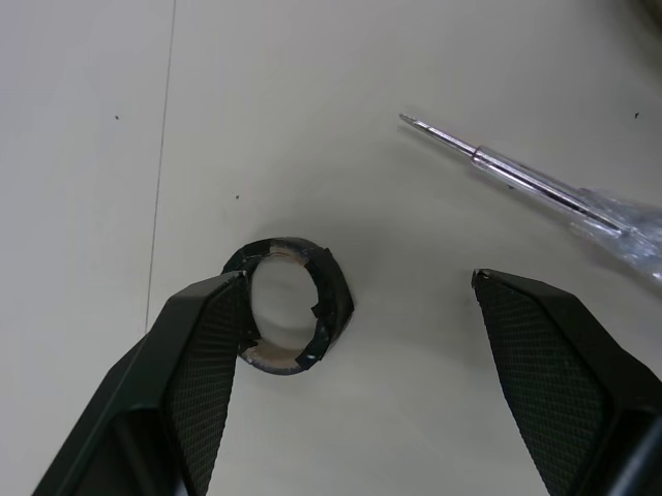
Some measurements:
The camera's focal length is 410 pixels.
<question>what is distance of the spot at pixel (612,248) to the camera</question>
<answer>8.8 cm.</answer>
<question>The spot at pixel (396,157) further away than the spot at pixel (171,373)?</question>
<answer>Yep.</answer>
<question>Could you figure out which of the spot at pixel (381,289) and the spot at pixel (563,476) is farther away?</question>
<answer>The spot at pixel (381,289).</answer>
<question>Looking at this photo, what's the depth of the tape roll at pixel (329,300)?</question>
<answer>11.3 cm.</answer>
